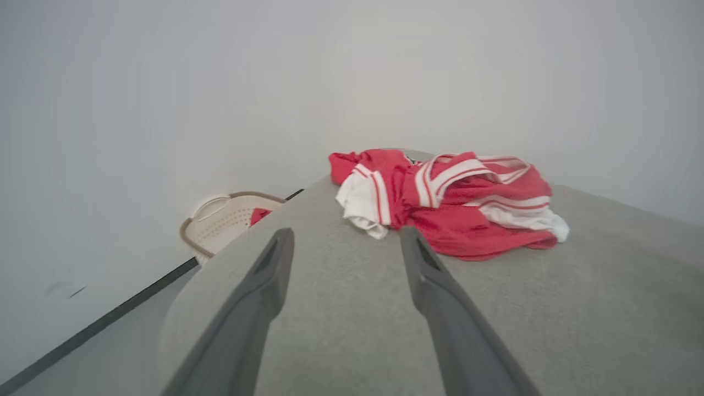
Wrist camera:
Question: Of the two, the point at <496, 16> and the point at <629, 334>, which one is farther back?
Answer: the point at <496, 16>

Question: distance from camera to the point at <587, 345>?
Answer: approx. 0.209 m

Question: What's the depth to the point at <394, 251>?
Answer: approx. 0.300 m

Question: Roughly how much farther back than the point at <621, 175> is the point at <125, 344>?
Answer: approx. 0.150 m

Question: Now find how far the point at <621, 175> is from the point at <496, 16>.
Answer: approx. 0.406 m

Question: Could you check if the point at <607, 82> is closer to the camera than 0.9 m? Write 1 for yes and 0 for no.
Answer: 1

